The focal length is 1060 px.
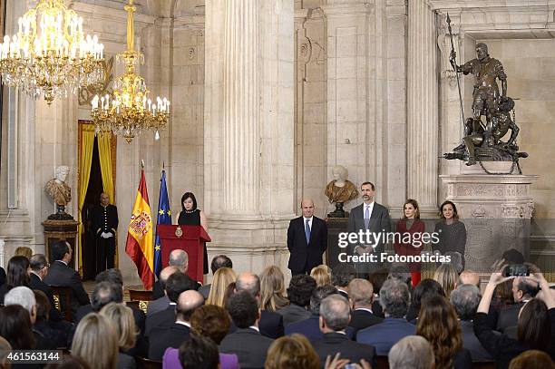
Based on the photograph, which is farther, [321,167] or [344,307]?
[321,167]

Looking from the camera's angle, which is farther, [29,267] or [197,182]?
[197,182]

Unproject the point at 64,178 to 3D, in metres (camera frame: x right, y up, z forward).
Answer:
(-3.21, 0.10, 15.99)

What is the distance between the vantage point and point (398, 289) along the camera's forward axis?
6137 millimetres

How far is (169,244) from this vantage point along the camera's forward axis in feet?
36.5

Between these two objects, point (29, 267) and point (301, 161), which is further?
point (301, 161)

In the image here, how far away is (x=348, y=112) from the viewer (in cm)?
1712

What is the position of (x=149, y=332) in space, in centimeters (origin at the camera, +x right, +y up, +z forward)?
(-79, -91, 650)

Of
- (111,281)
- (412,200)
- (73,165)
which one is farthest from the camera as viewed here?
(73,165)

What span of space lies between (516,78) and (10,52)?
26.3ft

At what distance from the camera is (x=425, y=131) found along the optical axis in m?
16.5

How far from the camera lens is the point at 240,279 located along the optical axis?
271 inches

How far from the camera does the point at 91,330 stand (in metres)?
4.82

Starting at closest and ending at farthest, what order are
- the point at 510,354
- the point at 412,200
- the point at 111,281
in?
the point at 510,354, the point at 111,281, the point at 412,200

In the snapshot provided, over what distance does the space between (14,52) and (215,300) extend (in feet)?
21.6

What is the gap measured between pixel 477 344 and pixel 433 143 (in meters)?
10.8

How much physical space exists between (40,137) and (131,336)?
10.9 m

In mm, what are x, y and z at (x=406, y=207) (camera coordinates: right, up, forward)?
(1254, -220, 10289)

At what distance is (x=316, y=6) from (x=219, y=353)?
13096mm

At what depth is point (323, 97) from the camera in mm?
17859

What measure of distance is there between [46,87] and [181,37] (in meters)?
6.33

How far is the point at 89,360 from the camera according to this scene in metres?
4.78

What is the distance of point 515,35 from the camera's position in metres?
16.5
